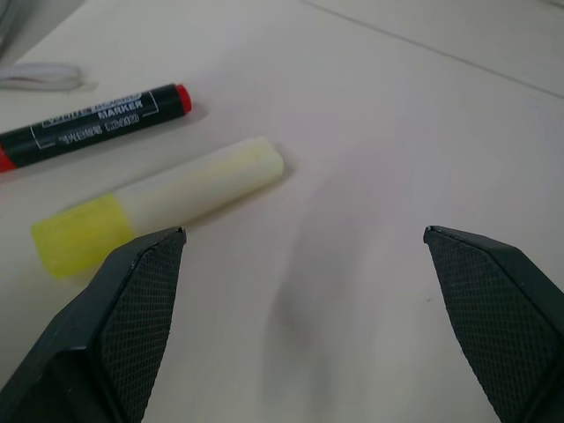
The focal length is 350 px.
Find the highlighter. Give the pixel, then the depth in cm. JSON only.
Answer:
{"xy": [168, 202], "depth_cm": 14.7}

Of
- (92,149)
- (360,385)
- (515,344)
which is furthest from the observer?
(92,149)

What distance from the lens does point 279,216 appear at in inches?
6.54

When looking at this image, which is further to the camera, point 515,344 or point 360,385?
point 360,385

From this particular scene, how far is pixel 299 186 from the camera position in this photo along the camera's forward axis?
17.5 cm

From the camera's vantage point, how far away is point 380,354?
13.6 centimetres

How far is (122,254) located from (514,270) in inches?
3.16

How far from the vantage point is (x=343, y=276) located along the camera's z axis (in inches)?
6.01

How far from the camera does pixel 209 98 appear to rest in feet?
0.642

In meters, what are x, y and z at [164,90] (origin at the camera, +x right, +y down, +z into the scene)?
(-0.060, -0.064, 0.183)

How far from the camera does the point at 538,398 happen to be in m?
0.059

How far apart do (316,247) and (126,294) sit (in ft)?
0.346

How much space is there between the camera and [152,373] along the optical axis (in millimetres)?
70

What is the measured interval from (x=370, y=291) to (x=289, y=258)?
0.038 m

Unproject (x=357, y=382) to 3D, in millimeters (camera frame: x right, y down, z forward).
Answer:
(30, 65, 132)

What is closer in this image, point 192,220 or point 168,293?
point 168,293

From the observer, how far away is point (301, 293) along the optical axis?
14.8 centimetres

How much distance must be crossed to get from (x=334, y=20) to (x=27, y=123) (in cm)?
20.7
